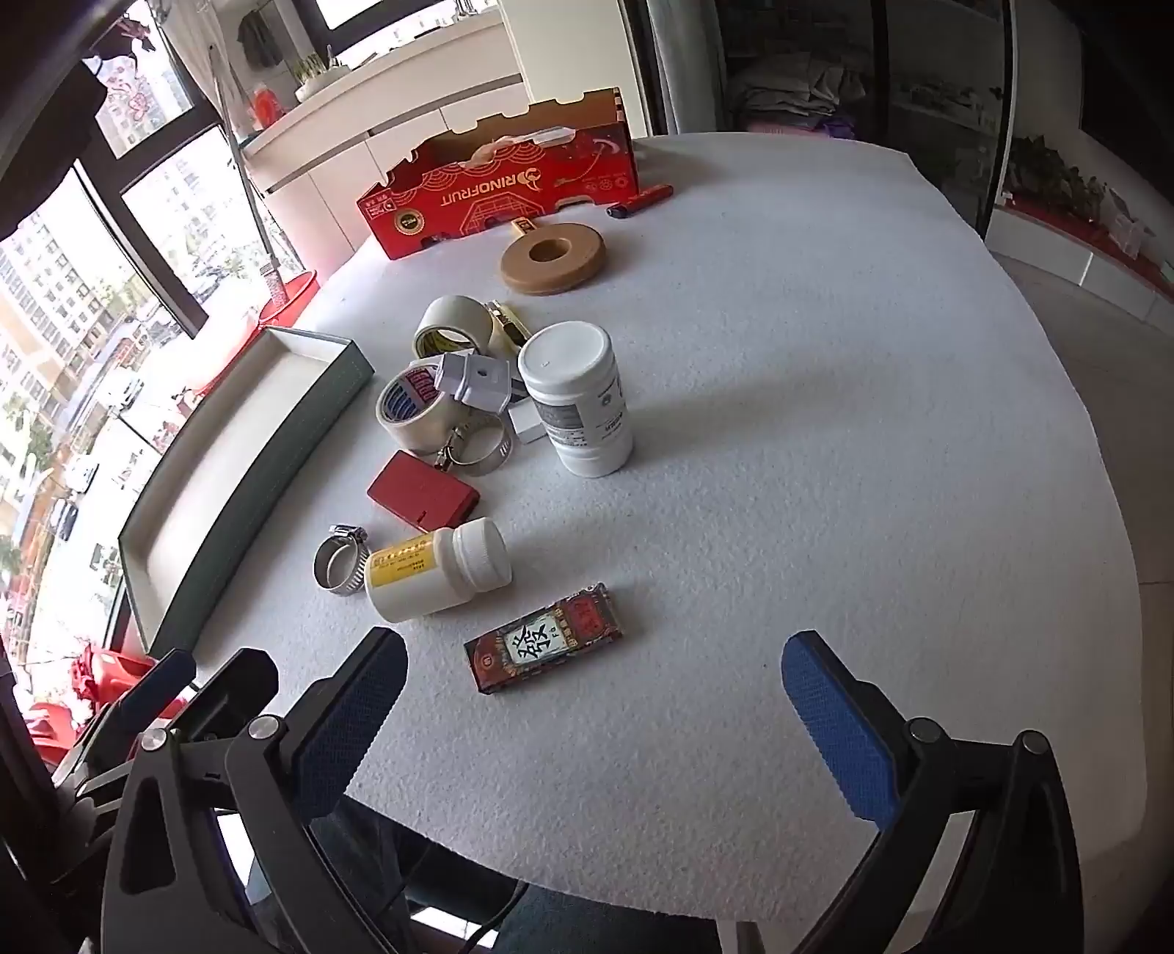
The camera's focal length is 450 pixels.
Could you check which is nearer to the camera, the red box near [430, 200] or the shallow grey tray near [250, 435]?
That would be the shallow grey tray.
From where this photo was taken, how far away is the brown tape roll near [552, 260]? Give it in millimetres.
Looks like 331 millimetres.
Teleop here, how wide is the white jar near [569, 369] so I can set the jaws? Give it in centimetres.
3.6 centimetres or so.
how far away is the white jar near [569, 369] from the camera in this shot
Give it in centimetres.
I'd say 17.0 centimetres.
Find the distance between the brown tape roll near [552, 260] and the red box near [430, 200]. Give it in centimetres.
Best guess: 17.8 centimetres.
